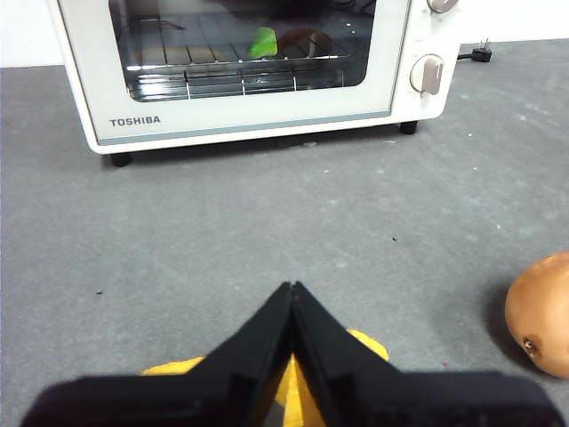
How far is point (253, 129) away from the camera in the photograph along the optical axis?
1.301 ft

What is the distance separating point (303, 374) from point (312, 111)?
337mm

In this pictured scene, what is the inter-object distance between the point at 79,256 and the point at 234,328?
136mm

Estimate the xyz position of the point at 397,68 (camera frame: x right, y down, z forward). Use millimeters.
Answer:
(105, -145, 401)

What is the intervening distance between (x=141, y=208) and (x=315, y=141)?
20.4cm

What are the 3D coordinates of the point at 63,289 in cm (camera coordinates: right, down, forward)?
(-15.4, 5.1, 27.4)

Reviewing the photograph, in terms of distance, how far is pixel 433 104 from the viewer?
1.424ft

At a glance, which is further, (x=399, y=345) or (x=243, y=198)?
(x=243, y=198)

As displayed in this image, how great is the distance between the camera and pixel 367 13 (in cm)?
36.3

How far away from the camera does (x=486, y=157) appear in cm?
43.7

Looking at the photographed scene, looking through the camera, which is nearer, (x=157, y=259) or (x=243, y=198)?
(x=157, y=259)

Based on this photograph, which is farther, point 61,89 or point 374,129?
point 61,89

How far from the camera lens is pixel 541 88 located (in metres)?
0.617

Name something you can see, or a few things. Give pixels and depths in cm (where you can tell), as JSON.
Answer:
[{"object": "eggplant", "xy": [305, 41]}, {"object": "oven", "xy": [250, 124], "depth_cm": 39.6}, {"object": "wire rack", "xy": [214, 75]}, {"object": "counter", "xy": [268, 231], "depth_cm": 32.8}]

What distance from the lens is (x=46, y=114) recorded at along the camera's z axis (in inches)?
19.50

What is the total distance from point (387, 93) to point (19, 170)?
1.218ft

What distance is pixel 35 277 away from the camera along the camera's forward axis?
0.926 feet

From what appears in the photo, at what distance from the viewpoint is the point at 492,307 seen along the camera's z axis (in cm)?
27.1
